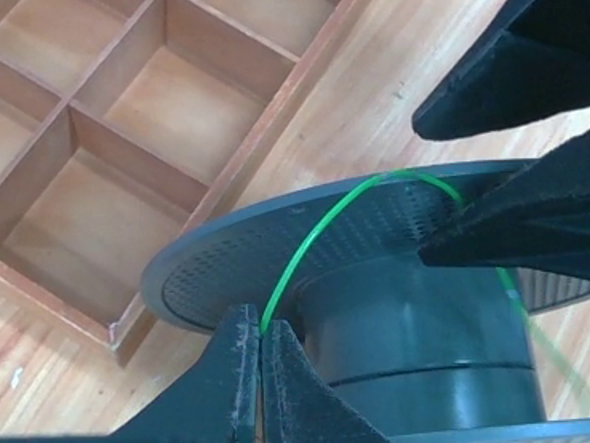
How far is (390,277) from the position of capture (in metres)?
0.22

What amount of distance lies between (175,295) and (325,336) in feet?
0.17

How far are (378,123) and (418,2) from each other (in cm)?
9.6

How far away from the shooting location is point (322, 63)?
0.39 m

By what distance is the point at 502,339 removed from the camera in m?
0.22

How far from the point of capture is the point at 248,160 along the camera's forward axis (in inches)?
13.56

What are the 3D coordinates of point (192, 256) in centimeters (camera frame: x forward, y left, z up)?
(21.6, 3.2, -1.1)

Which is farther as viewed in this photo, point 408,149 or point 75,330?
point 408,149

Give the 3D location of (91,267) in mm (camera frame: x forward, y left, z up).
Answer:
(345, 103, -24)

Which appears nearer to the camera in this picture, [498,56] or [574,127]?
[498,56]

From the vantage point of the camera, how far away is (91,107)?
0.36m

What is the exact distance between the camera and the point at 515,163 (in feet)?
0.61

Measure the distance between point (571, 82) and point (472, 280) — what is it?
6.7cm

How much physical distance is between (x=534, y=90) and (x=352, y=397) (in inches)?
4.12

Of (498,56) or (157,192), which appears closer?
(498,56)

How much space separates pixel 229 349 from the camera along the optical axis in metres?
0.12

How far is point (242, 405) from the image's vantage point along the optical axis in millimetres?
93

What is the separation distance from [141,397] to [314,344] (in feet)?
0.44

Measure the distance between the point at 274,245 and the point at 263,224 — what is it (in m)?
0.01

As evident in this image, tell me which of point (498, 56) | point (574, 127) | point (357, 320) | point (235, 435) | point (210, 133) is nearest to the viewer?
point (235, 435)

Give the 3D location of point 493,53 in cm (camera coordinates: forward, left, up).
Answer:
(18.1, -5.1, 4.3)

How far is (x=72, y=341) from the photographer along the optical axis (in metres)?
0.33

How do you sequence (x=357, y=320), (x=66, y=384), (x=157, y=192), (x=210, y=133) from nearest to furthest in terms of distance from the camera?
(x=357, y=320), (x=66, y=384), (x=157, y=192), (x=210, y=133)
